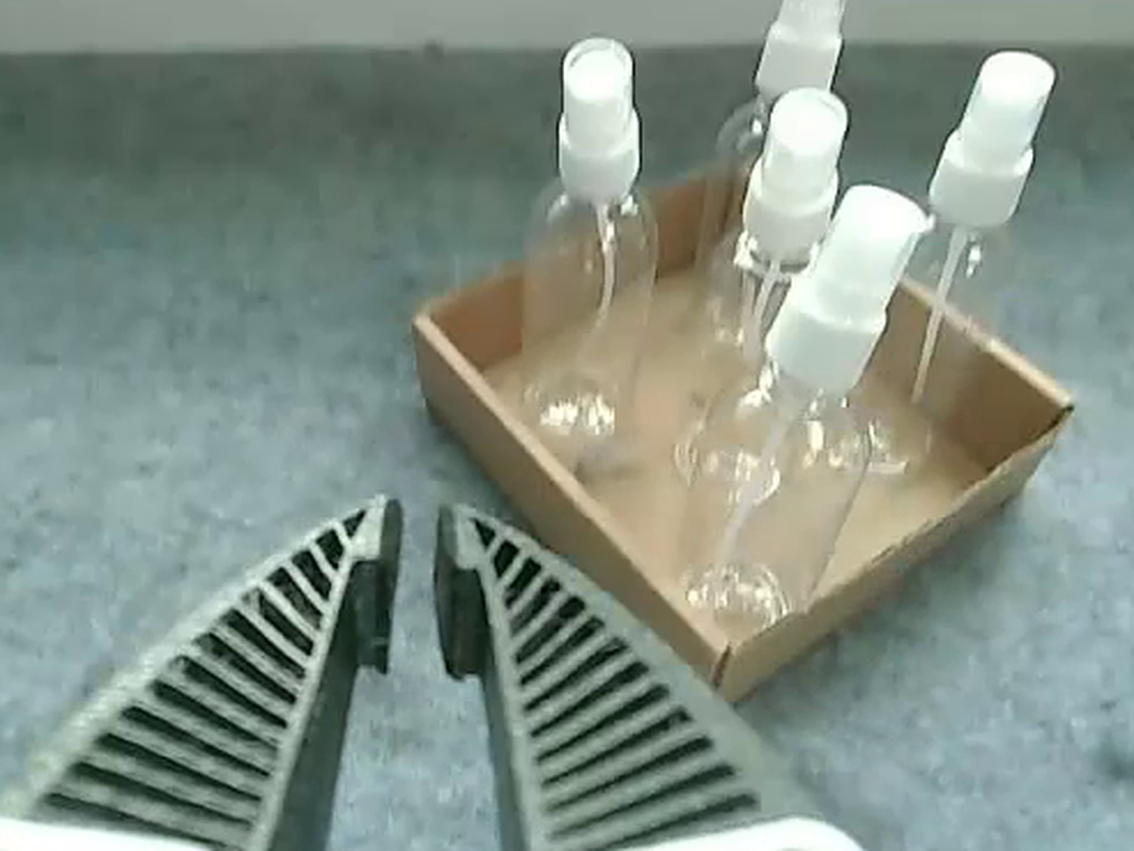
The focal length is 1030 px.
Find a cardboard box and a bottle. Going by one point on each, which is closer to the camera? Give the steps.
Cardboard box: at (1001, 415), depth ≈ 33.9 cm
Bottle: at (592, 231), depth ≈ 29.5 cm
Comparison: 29.5 < 33.9
Closer to the camera: bottle
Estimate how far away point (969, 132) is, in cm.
27.0
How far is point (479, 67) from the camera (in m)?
0.52
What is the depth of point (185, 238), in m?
0.44
